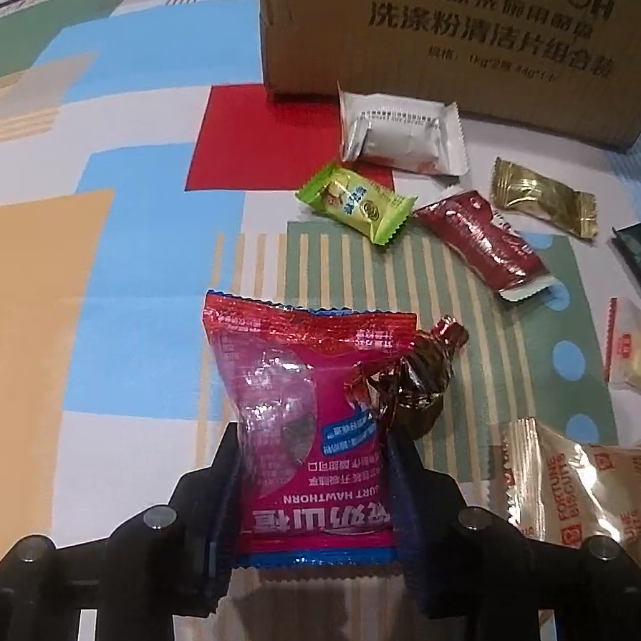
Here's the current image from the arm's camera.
Query: After flipping this image so left swaps with right, is the gold candy @ (544, 196) on the right or left?
1. left
2. right
Result: 1.
Query: Working leftmost-first in the camera view, which should be grasped before the other, the green candy @ (358, 200) or the dark red packet @ (487, 246)?
1. the green candy
2. the dark red packet
Result: 1.
Query: Dragging a cursor across the photo from the left edge to the right edge, which would it pass first, the green candy @ (358, 200) or the gold candy @ (544, 196)?
1. the gold candy
2. the green candy
Result: 2.
Query: Compared with the spot now at the image centre, does the dark red packet @ (487, 246) slip out of the picture later or earlier when the camera turns left?
1. earlier
2. later
Result: 1.
Query: If x increases rightward in the image, is the image x of the pink-red hawthorn snack packet @ (308, 411) minus the image x of the fortune biscuit packet @ (580, 490) negative or positive?
1. negative
2. positive
Result: 1.
Query: Which side of the fortune biscuit packet @ (580, 490) is the inner side, facing the white packet @ (401, 132), in the image, right or left?
1. right
2. left
Result: 2.
